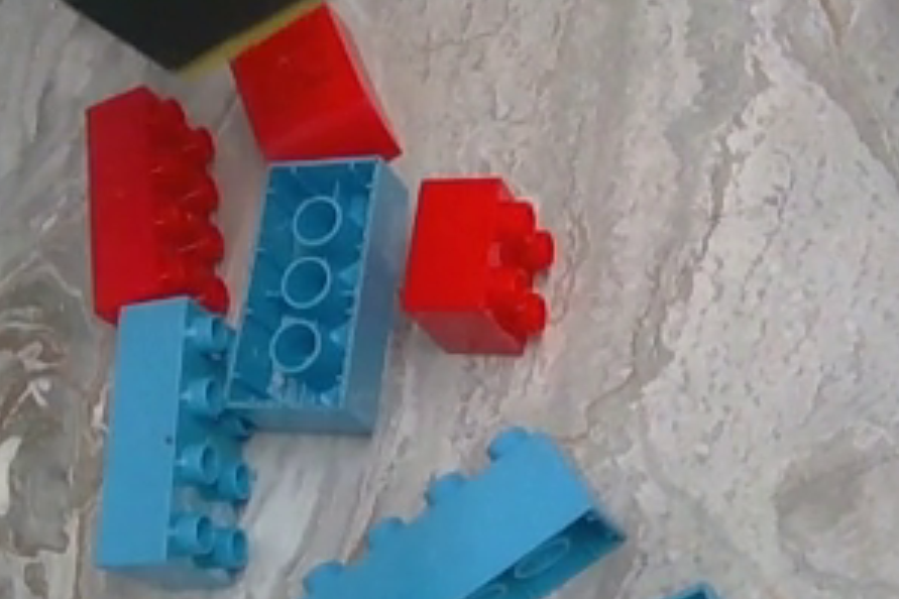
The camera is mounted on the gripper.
Operator: Treated as a south-up map, would the square blue brick @ <177, 473> lie to the south of the red lego @ <479, 252>?
Robot: no
Operator: Trimming the picture from its right side, which would disappear sooner: the square blue brick @ <177, 473> or the red lego @ <479, 252>?
Robot: the red lego
Operator: Moving the square blue brick @ <177, 473> the least distance sideways to touch a side border, which border, left or right, would it touch?
Robot: left
